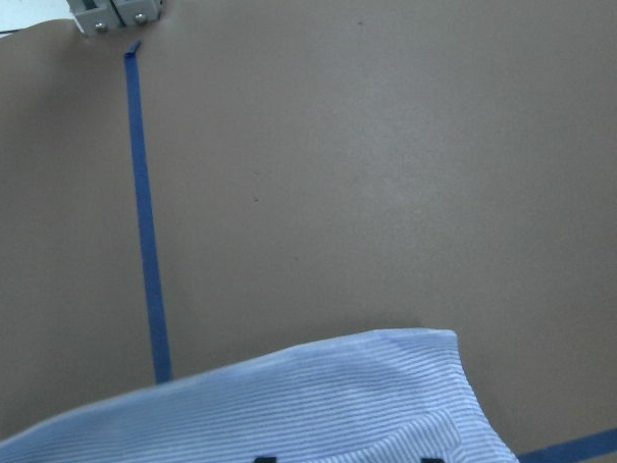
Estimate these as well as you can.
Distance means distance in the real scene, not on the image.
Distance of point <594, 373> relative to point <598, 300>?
42 mm
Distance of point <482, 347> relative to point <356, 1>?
287 mm
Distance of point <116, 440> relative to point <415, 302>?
178 mm
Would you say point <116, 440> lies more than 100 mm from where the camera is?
Yes
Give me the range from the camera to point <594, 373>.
249 mm
